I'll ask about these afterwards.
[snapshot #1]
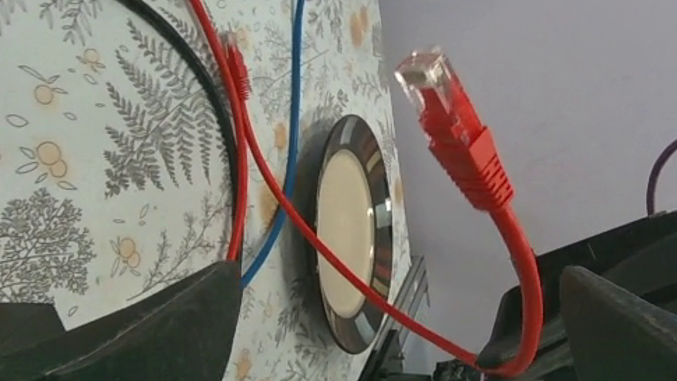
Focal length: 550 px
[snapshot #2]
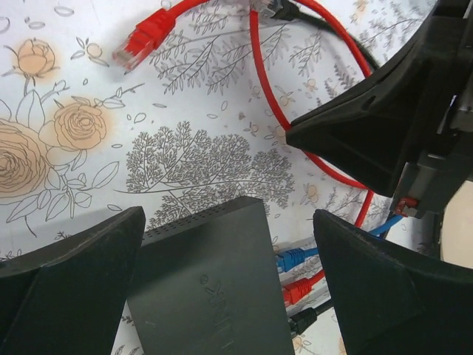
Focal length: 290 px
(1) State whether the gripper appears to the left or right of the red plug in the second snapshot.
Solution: Right
